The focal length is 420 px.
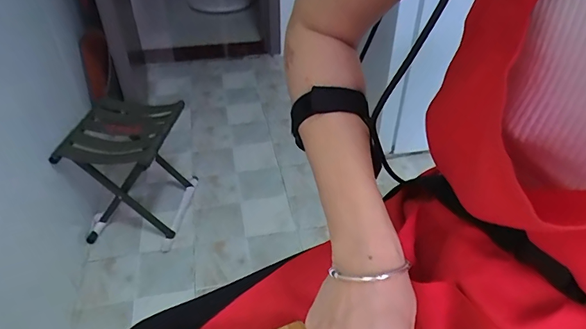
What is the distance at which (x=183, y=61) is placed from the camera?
1543 mm

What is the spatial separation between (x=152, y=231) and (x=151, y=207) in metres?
0.075

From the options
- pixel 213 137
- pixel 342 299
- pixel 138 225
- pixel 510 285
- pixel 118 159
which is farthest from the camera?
pixel 213 137

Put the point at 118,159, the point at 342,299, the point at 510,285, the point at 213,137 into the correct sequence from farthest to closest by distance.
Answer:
the point at 213,137
the point at 118,159
the point at 510,285
the point at 342,299

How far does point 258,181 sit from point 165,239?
351 millimetres

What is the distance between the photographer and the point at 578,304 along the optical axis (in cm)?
30.2

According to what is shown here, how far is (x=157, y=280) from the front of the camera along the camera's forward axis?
3.571ft

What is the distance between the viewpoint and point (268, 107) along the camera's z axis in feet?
5.335

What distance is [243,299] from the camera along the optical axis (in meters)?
0.493

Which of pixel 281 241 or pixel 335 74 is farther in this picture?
pixel 281 241

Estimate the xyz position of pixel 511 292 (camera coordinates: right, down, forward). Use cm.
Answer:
(17.0, 9.9, 32.8)

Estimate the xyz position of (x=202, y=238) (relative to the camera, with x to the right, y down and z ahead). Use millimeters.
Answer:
(-248, 204, 1164)

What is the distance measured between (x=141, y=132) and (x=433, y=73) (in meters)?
0.681

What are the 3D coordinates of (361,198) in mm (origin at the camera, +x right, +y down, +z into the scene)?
(51, 26, 315)

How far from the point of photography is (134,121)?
1000mm

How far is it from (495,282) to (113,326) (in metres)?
0.937

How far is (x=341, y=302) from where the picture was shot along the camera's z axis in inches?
11.74

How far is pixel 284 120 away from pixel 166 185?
54.7cm

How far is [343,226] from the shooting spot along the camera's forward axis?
0.315m

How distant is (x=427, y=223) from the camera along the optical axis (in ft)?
1.306

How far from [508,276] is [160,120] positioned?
882mm

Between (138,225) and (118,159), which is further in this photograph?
(138,225)

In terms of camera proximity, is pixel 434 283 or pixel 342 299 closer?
pixel 342 299
